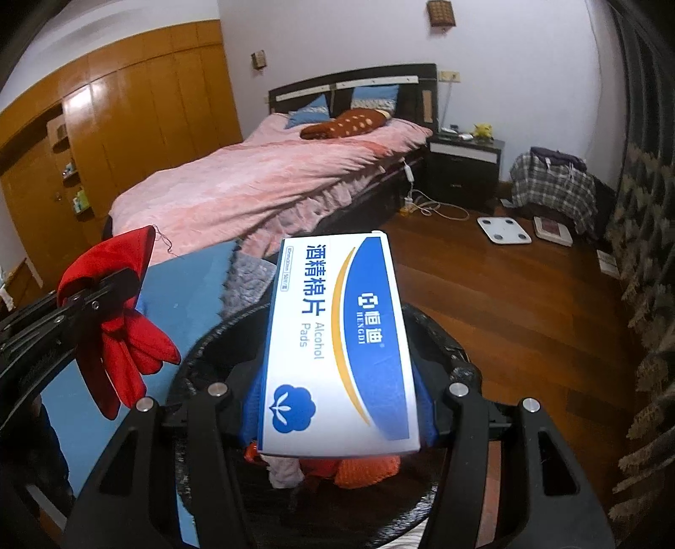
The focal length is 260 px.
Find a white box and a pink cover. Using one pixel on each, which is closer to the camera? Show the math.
White box: pixel (338, 391), depth ~ 8.2 cm
Pink cover: pixel (233, 193), depth ~ 84.1 cm
Comparison: 8.2 < 84.1
Closer to the camera: white box
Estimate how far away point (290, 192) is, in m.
0.94
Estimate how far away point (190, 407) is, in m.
0.06
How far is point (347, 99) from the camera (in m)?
1.86
